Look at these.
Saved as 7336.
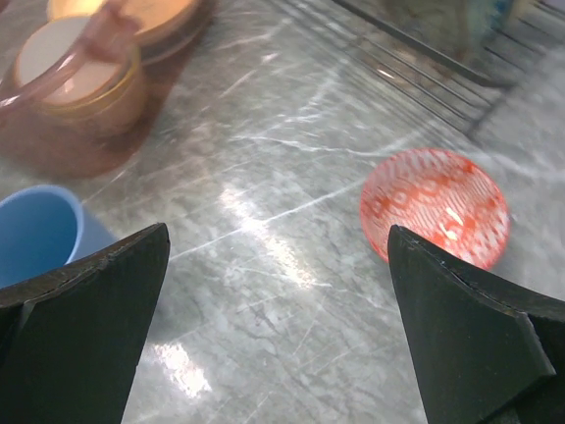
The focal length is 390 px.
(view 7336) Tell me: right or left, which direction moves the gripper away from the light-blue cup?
right

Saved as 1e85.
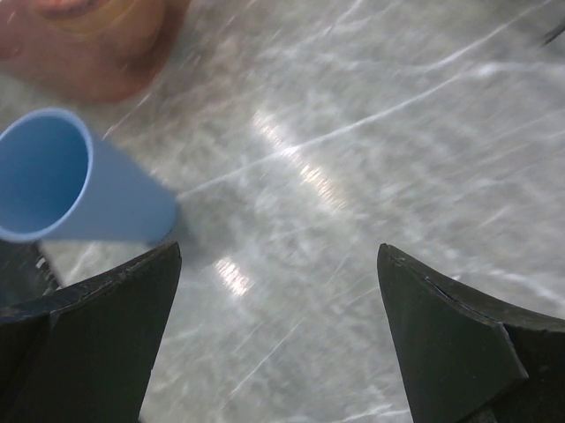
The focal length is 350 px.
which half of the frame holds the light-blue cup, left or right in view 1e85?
left

